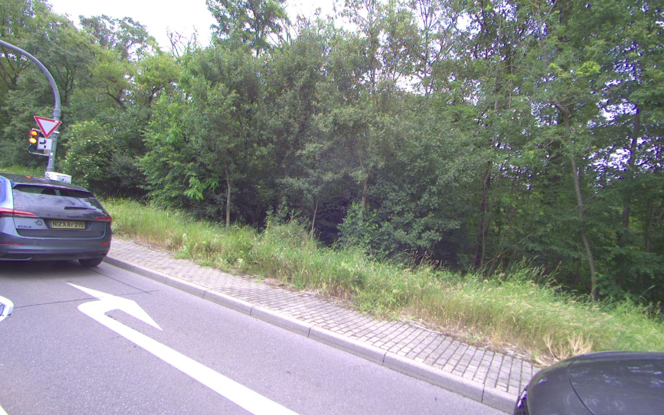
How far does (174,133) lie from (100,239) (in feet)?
32.6

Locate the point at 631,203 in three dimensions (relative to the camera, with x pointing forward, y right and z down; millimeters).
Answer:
(8898, 7760, -341)

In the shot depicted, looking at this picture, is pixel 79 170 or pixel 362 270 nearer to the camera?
pixel 362 270

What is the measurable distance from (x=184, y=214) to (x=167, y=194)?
197cm

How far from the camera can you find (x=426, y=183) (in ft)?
32.8

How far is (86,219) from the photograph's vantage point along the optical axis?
5.52 metres

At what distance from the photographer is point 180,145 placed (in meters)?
15.2

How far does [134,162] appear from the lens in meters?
18.4

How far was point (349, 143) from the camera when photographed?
1104 centimetres

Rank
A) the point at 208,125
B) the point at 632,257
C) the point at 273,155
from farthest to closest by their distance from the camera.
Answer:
the point at 273,155 → the point at 208,125 → the point at 632,257

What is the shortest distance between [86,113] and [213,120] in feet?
38.5

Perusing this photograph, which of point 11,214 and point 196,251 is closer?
point 11,214

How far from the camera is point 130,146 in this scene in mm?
18844

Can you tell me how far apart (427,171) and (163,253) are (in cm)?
736

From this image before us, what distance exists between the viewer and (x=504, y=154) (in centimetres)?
1077

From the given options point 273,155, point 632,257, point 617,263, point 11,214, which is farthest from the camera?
point 273,155

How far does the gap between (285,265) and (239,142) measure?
799 centimetres

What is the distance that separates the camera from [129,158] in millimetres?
18378

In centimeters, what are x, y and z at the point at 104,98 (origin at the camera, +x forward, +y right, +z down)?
(2171, -1455, -727)

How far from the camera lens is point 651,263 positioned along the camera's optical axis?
9.03 metres

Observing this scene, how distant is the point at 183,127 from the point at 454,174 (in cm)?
1284

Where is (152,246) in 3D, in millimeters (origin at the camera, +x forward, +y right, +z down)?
(8603, -4569, 725)

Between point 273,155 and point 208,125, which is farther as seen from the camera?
point 273,155
